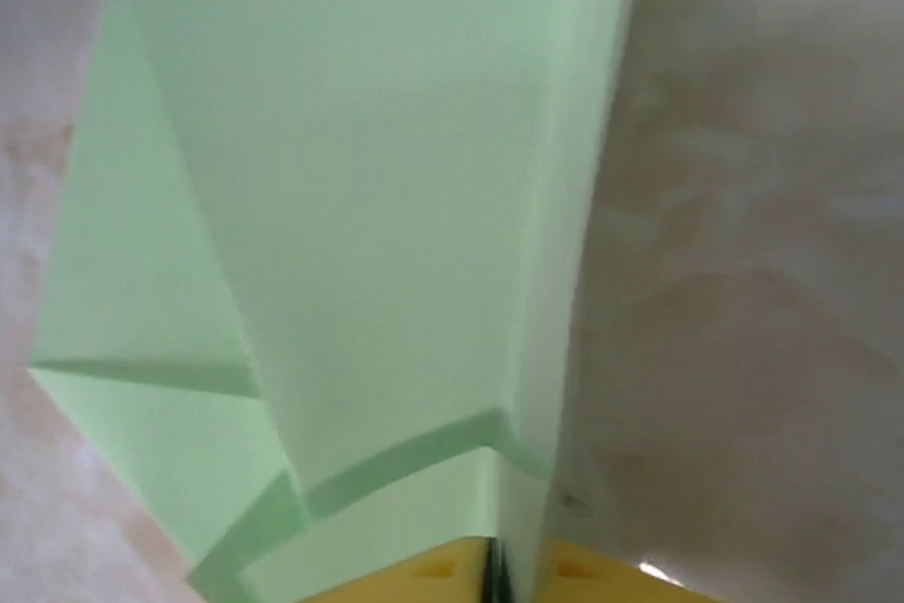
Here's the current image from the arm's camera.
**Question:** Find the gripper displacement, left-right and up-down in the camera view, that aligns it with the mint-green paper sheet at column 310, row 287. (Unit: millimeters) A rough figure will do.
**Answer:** left by 45, then up by 19

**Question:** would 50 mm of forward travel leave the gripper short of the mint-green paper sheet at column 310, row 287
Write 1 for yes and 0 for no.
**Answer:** 1

